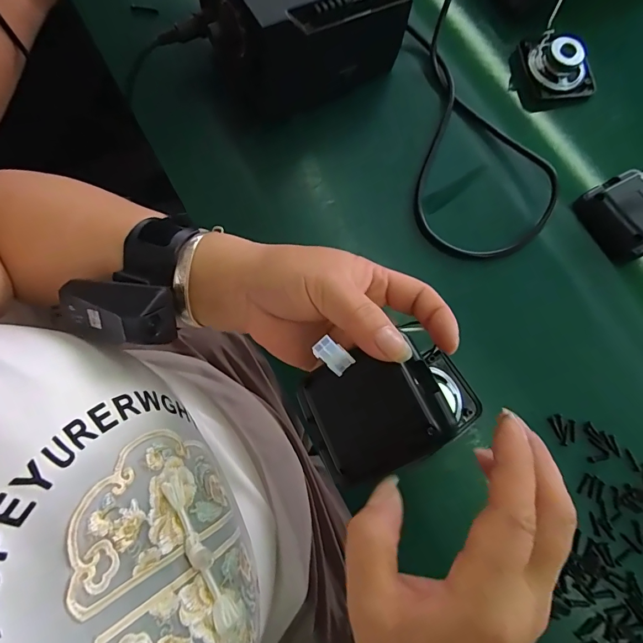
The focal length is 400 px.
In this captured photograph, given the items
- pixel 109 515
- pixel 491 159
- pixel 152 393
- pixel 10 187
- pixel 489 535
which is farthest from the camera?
pixel 491 159

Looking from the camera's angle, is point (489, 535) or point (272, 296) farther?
point (272, 296)

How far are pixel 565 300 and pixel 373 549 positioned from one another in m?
0.26

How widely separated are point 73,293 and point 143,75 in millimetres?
223

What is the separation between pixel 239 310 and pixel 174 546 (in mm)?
128

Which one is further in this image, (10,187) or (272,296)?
(10,187)

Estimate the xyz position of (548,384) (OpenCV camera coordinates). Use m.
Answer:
(0.178, 0.049, 0.312)

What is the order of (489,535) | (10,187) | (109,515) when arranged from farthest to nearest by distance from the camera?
1. (10,187)
2. (109,515)
3. (489,535)

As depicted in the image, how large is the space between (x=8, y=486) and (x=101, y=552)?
5.0cm

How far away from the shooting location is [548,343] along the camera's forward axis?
0.32 metres

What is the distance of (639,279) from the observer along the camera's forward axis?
354mm

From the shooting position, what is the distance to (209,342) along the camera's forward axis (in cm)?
50.0

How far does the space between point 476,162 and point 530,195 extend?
0.182 ft

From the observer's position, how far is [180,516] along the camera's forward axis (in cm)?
20.9

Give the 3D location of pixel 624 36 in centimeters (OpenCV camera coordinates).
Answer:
(31.6, -29.7, 41.5)

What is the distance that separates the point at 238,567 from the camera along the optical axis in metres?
0.23

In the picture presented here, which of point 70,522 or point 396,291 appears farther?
point 396,291

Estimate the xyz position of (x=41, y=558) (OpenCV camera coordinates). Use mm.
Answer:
(-113, 96, 161)

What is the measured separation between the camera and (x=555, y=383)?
31.3 centimetres

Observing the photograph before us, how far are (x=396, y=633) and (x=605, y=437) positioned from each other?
0.800 feet

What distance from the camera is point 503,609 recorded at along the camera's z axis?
145mm

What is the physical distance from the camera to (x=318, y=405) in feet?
0.72

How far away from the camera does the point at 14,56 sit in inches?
14.56
